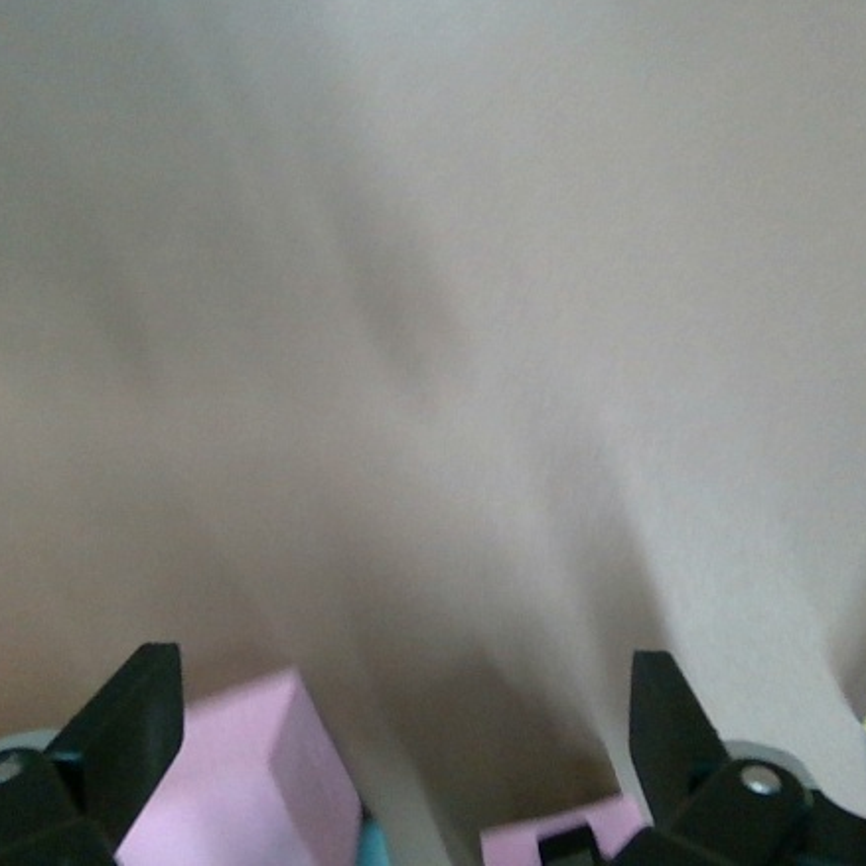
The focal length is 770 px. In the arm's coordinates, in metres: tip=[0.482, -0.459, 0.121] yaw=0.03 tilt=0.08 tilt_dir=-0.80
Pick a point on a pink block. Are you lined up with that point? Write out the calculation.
Pink block: at (259, 792)
Going straight down, the gripper lands at: (411, 517)
Offset right in the picture ≈ -0.050 m
Offset up in the picture ≈ -0.072 m
Picture right, in the arm's axes = (cos(yaw), sin(yaw)) = (cos(0.03), sin(0.03)) = (1.000, 0.030)
Picture up, in the arm's axes = (-sin(yaw), cos(yaw)) = (-0.030, 1.000)
Move = offset right * picture right + offset up * picture up = -0.050 * (1.000, 0.030) + (-0.072) * (-0.030, 1.000) = (-0.048, -0.073) m
Target = tip + move = (0.482, -0.459) + (-0.048, -0.073) = (0.434, -0.532) m
Distance to move = sqrt((-0.048)^2 + (-0.073)^2) = 0.087 m
Lined up (within 0.02 m)? 0.087 >= 0.02, so no
